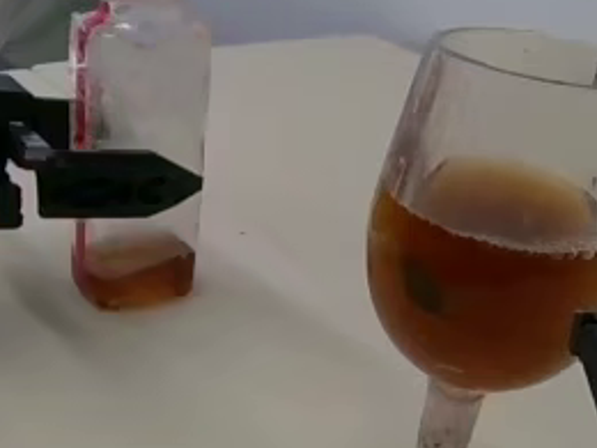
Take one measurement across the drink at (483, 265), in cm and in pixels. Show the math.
Actual span ≈ 6.3 cm
Endpoints: (406, 353), (560, 180)
Apparent span = sqrt((560 - 406)^2 + (353 - 180)^2) = 232 px
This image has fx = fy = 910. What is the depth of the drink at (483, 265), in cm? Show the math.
Depth = focal length * actual span / apparent span = 910 * 6.3 / 232 = 24.7 cm
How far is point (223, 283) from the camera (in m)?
0.483
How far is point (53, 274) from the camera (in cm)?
47.7
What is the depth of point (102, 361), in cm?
41.4
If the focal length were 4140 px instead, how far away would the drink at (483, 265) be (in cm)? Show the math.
Depth = focal length * actual span / apparent span = 4140 * 6.3 / 232 = 112.4 cm
